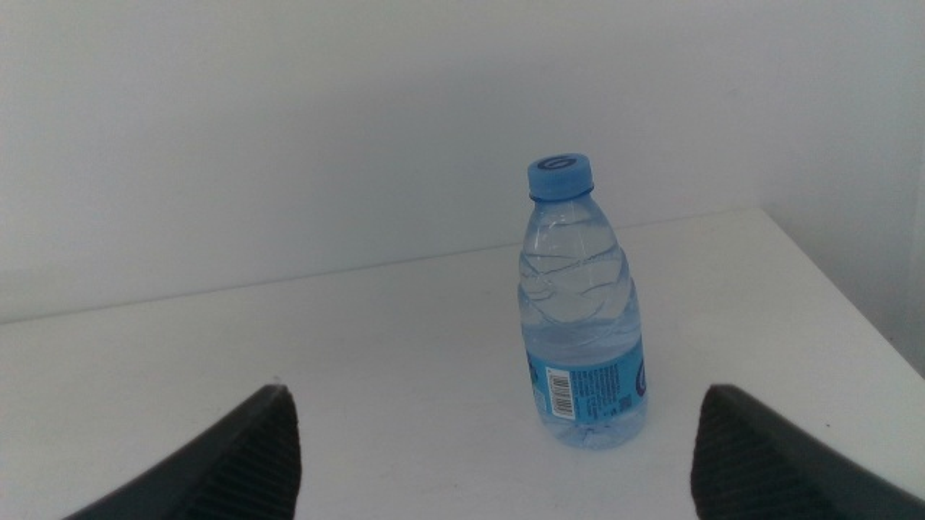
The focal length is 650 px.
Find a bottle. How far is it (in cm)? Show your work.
Location: (581, 306)
Endpoints: (557, 155), (598, 448)
Apparent size = √((598 − 557)² + (448 − 155)²) = 296 px
Real size ≈ 16.4 cm
Depth = focal length × real size ÷ apparent size = 650 × 16.4 ÷ 296 = 36.0 cm
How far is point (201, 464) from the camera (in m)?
0.086
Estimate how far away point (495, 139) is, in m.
0.606
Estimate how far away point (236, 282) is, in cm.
69.6
